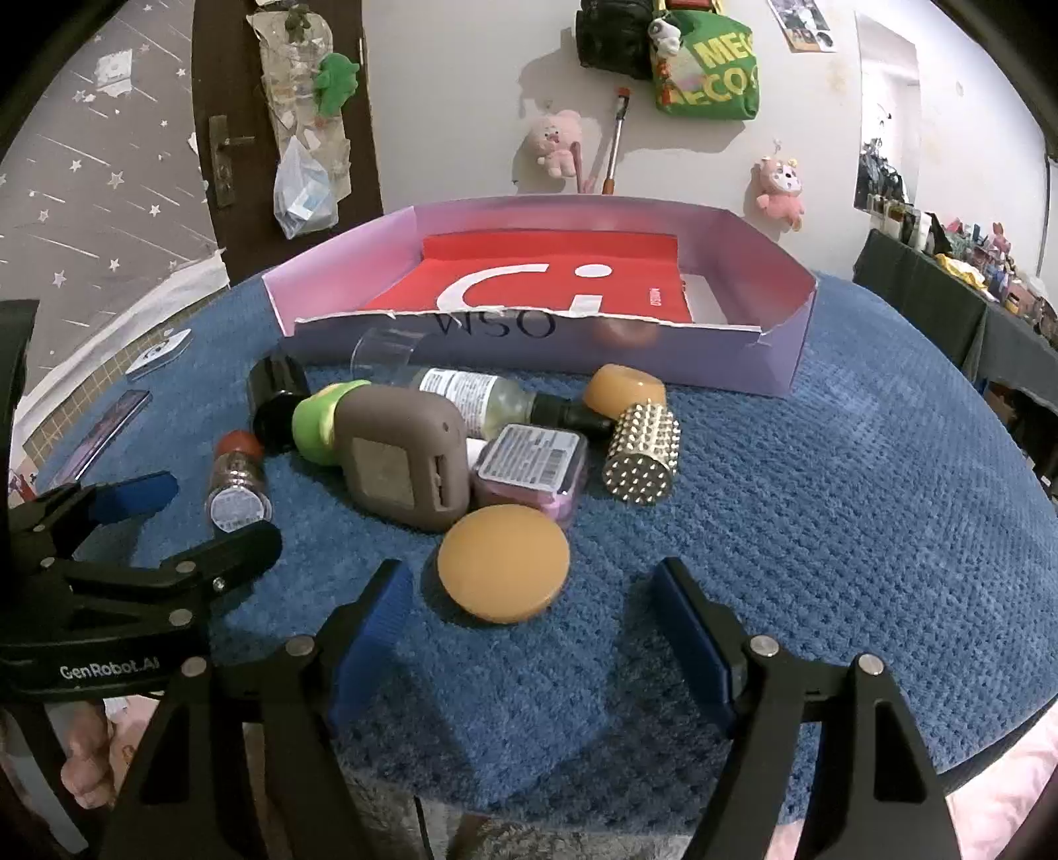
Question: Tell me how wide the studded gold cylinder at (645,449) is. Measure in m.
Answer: 0.024 metres.

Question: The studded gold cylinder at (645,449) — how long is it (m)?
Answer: 0.038 metres.

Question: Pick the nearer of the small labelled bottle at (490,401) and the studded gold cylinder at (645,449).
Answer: The studded gold cylinder.

